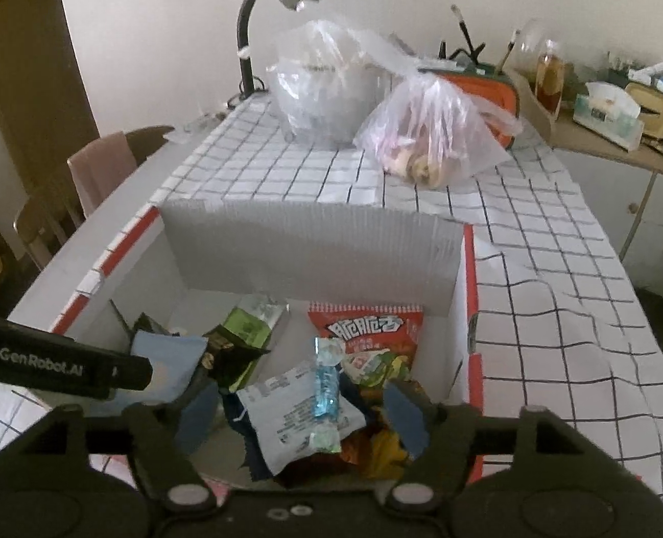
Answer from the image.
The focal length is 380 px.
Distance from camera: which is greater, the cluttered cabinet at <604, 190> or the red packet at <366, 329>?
The cluttered cabinet.

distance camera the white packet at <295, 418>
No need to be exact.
About 203 millimetres.

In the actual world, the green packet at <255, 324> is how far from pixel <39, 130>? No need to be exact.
About 2352 millimetres.

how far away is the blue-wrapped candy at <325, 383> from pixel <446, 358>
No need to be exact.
About 131 millimetres.

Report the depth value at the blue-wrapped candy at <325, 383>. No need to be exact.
About 208 millimetres.

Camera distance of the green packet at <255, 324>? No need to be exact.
About 325 millimetres.

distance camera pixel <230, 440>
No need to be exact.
About 262 millimetres.

